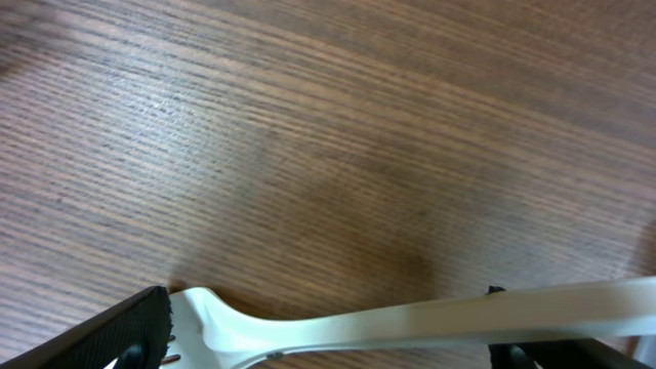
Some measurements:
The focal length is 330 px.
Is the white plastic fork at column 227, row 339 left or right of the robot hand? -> Left, I think.
